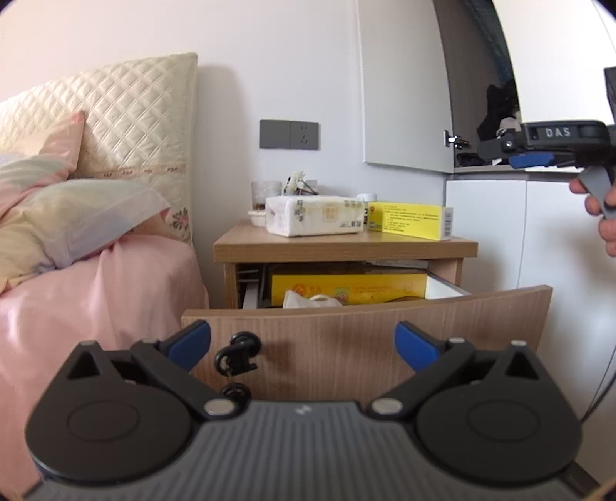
Of the spot at pixel (427, 251) and the spot at pixel (520, 218), which lies nearer to the camera?
Options: the spot at pixel (427, 251) | the spot at pixel (520, 218)
-> the spot at pixel (427, 251)
Any idea how far the spot at pixel (520, 218) is from the spot at pixel (400, 268)?
Options: 24.6cm | 44.2cm | 13.7cm
-> 44.2cm
What's the depth to the spot at pixel (400, 268)?
Options: 27.1cm | 49.5cm
-> 49.5cm
Which is farther out, the spot at pixel (309, 94) or the spot at pixel (404, 399)?
Options: the spot at pixel (309, 94) | the spot at pixel (404, 399)
-> the spot at pixel (309, 94)
Out of the spot at pixel (248, 55) and the spot at pixel (253, 252), which is closer in?
Options: the spot at pixel (248, 55) | the spot at pixel (253, 252)
-> the spot at pixel (253, 252)
How far apart, point to point, are the spot at pixel (309, 94) and the spot at pixel (253, 252)?
Options: 332.8cm | 63.4cm | 110.2cm | 191.5cm
-> 63.4cm
